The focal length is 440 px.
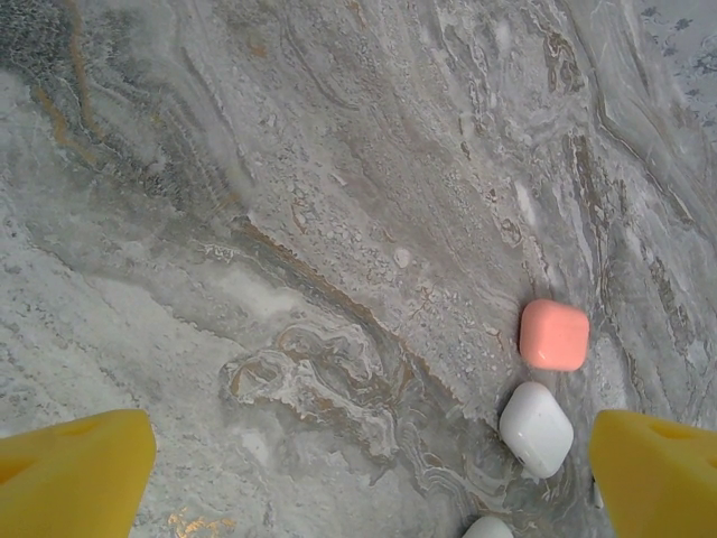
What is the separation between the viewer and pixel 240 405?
184 millimetres

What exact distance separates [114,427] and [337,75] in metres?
0.186

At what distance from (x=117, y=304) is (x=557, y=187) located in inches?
11.40

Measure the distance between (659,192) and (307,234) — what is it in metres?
0.379

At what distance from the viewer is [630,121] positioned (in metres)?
0.385

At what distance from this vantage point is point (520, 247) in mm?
293

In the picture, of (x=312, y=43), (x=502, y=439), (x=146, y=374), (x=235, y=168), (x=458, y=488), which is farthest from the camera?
(x=502, y=439)

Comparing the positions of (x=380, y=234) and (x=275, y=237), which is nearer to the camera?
(x=275, y=237)

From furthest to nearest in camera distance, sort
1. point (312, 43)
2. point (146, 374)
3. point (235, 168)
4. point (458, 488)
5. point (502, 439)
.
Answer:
1. point (502, 439)
2. point (458, 488)
3. point (312, 43)
4. point (235, 168)
5. point (146, 374)

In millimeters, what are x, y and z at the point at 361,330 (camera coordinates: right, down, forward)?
(-1, 30, 219)

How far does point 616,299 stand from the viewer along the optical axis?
0.364m

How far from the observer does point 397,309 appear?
23.3cm

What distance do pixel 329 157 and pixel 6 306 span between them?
139mm

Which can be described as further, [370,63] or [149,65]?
[370,63]

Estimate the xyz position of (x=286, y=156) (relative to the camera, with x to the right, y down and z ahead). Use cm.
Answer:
(-3.5, -5.1, 19.8)

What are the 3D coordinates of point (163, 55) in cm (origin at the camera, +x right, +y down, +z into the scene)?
(-7.8, -8.4, 17.0)

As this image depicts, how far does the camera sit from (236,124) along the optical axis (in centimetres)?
18.6

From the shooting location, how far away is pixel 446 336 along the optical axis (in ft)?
0.827

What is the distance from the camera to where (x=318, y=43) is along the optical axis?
0.209m

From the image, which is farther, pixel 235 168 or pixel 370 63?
pixel 370 63

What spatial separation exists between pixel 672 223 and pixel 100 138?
48.5 cm

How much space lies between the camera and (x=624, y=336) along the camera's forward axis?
1.217ft

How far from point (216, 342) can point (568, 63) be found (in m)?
0.324
